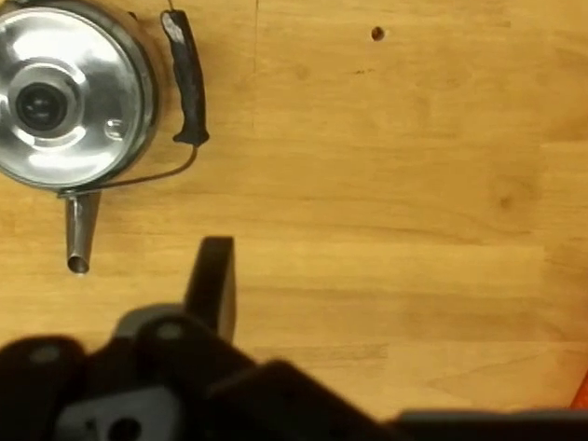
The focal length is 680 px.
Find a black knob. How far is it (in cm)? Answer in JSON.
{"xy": [39, 98], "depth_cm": 34.4}
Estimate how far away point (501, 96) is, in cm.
46.6
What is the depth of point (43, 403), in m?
0.094
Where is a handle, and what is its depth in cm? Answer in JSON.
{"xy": [192, 135], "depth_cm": 38.8}
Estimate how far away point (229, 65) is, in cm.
44.3
